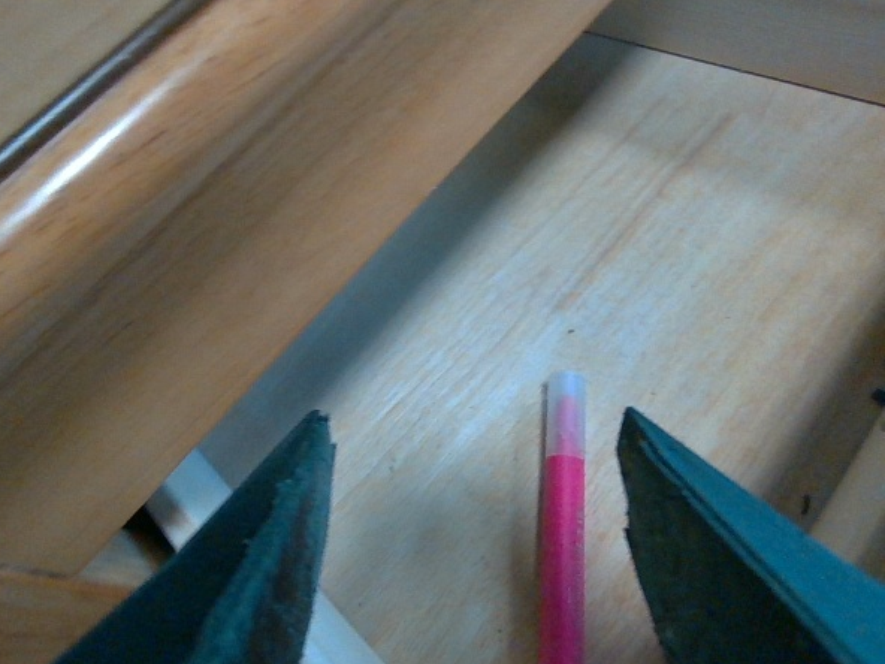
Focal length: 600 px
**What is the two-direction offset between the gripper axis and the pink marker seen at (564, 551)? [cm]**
5.2 right, 12.2 down

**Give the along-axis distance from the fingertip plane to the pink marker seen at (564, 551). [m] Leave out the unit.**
0.075

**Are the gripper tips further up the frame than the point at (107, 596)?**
yes

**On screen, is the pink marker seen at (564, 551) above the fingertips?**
no

